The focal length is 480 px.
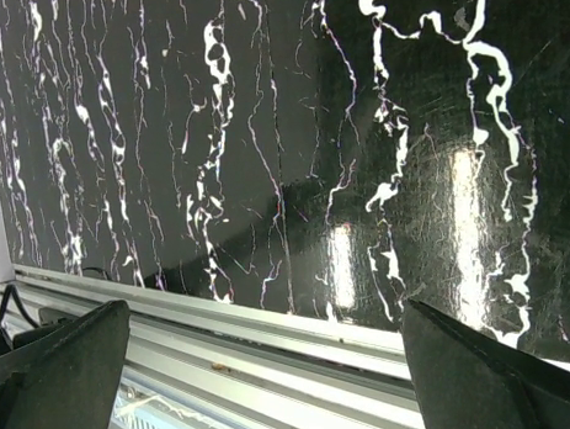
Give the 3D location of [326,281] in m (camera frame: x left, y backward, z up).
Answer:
(-0.026, -0.297, -0.042)

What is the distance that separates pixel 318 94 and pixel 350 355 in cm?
15.8

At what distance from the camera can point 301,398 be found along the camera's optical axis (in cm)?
32.8

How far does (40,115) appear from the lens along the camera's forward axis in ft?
1.852

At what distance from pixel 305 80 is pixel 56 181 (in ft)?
1.283

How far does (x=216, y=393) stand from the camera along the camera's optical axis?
15.49 inches

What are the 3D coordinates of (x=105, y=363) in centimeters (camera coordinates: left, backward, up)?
(4.8, -12.4, -3.9)

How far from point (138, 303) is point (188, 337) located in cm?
8.2

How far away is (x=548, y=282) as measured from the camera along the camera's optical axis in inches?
8.32

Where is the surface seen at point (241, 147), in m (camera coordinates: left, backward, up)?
(0.030, -0.335, 0.046)

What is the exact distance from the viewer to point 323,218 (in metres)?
0.293

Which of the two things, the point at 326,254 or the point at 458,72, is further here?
the point at 326,254

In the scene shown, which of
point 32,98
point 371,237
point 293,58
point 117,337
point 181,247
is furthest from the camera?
point 32,98

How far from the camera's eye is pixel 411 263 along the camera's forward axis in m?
0.256

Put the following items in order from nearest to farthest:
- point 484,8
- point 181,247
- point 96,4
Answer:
point 484,8
point 181,247
point 96,4

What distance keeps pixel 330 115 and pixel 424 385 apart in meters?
0.185

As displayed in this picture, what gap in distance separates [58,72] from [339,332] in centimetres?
41.7

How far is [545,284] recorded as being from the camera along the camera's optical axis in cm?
21.2

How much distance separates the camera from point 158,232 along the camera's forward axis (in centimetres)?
42.2

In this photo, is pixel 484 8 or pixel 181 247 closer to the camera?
pixel 484 8

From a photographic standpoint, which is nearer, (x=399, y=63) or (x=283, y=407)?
(x=399, y=63)

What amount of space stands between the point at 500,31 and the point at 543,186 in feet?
0.227

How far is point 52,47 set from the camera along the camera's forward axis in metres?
0.518
